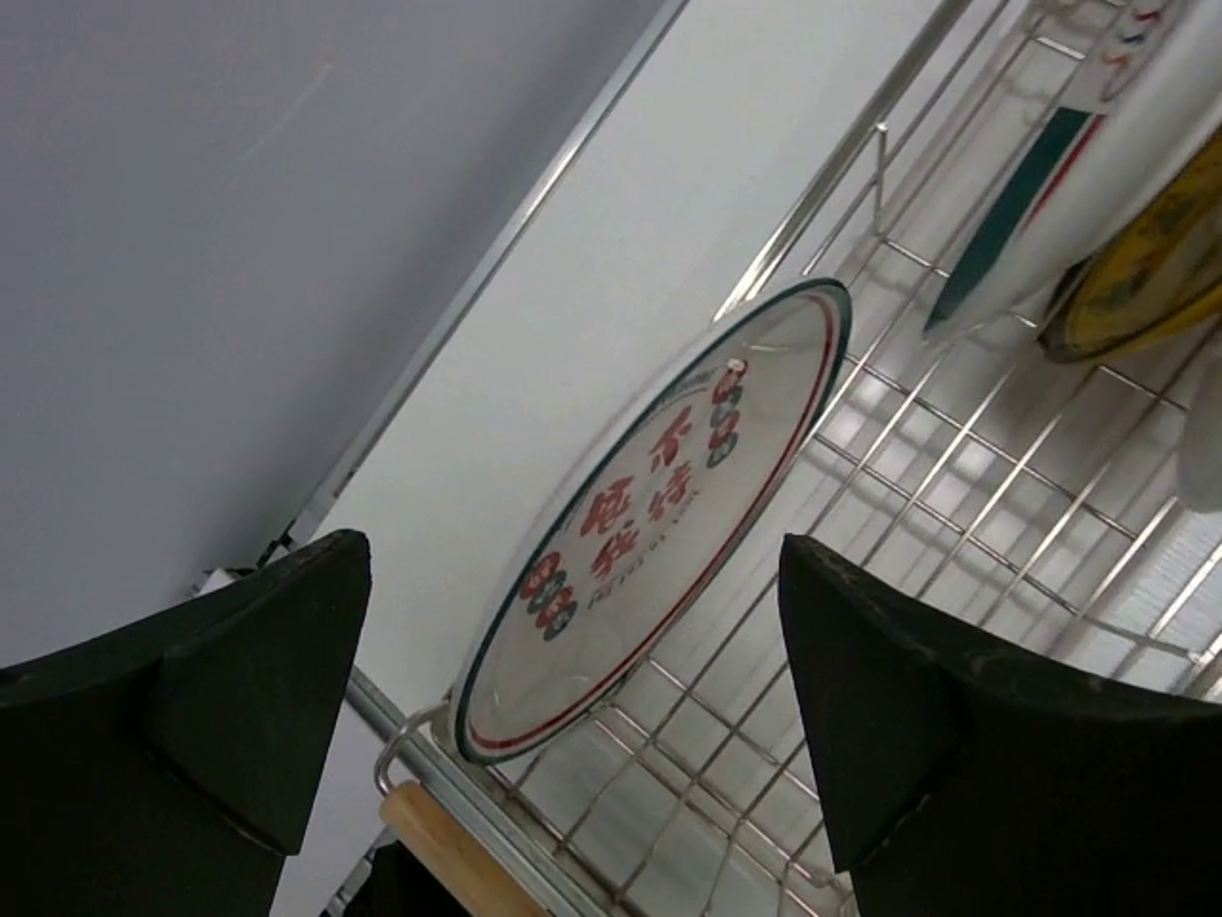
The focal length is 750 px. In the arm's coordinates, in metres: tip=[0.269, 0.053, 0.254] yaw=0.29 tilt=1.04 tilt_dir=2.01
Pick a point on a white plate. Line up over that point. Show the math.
White plate: at (673, 486)
Spot straight below the gripper: (700, 559)
Offset right in the image ≈ -0.002 m
Offset up in the image ≈ 0.027 m
Image right, in the arm's axes = (cos(yaw), sin(yaw)) = (cos(0.29), sin(0.29)) = (0.958, 0.286)
Image up, in the arm's axes = (-sin(yaw), cos(yaw)) = (-0.286, 0.958)
Move = offset right · image right + offset up · image up = -0.002 · (0.958, 0.286) + 0.027 · (-0.286, 0.958) = (-0.010, 0.025) m
Target = tip + move = (0.269, 0.053) + (-0.010, 0.025) = (0.259, 0.078) m
Distance to move = √((-0.010)² + 0.025²) = 0.027 m
Lined up to begin with (within 0.02 m)? 0.027 ≥ 0.02, so no
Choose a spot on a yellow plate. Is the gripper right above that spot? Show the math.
Yellow plate: at (1177, 249)
Spot straight below the gripper: (700, 559)
Offset right in the image ≈ 0.186 m
Offset up in the image ≈ 0.113 m
Image right, in the arm's axes = (cos(yaw), sin(yaw)) = (cos(0.29), sin(0.29)) = (0.958, 0.286)
Image up, in the arm's axes = (-sin(yaw), cos(yaw)) = (-0.286, 0.958)
Move = offset right · image right + offset up · image up = 0.186 · (0.958, 0.286) + 0.113 · (-0.286, 0.958) = (0.146, 0.161) m
Target = tip + move = (0.269, 0.053) + (0.146, 0.161) = (0.415, 0.214) m
Distance to move = √(0.146² + 0.161²) = 0.217 m
Lined up (within 0.02 m)? 0.217 ≥ 0.02, so no
